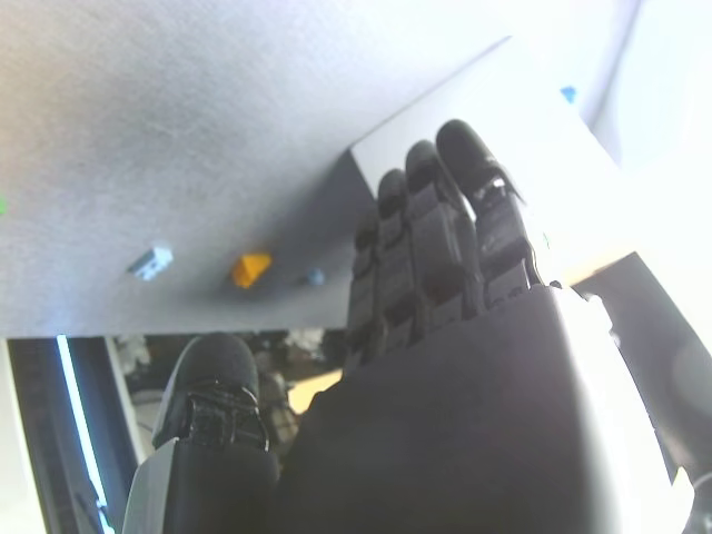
The point at (638, 62) has a depth from the camera of 332 millimetres.
The range from the camera to the point at (339, 139) is 278 millimetres.
The distance between the lens and the point at (77, 276) is 287 millimetres.
The additional distance from the camera to the point at (574, 87), beyond the point at (621, 234), is 142 millimetres.
Measured in 3D, the distance from the point at (339, 139) to the point at (308, 43) is 84 millimetres.
Looking through the camera, the point at (187, 107) is about 197 millimetres away.
The camera sees the point at (308, 43) at a depth of 196 millimetres.
